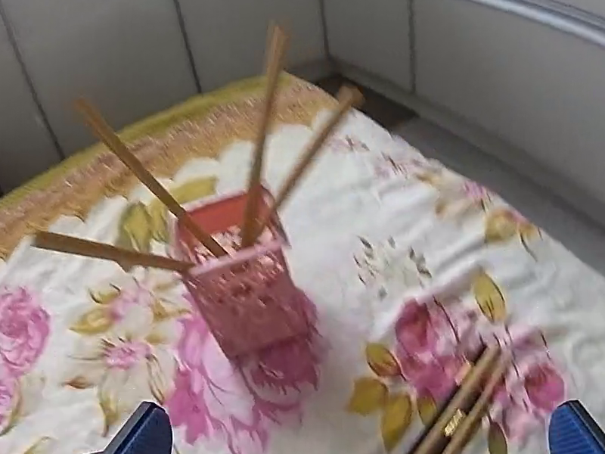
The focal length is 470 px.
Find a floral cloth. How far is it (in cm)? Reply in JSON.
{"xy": [411, 266], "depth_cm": 39.9}
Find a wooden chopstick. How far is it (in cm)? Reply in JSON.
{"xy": [466, 427], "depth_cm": 29.6}
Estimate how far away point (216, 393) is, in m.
0.331
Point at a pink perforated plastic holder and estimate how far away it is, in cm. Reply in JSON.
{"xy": [247, 297], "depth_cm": 31.2}
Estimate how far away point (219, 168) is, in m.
0.526
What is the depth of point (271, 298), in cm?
32.2
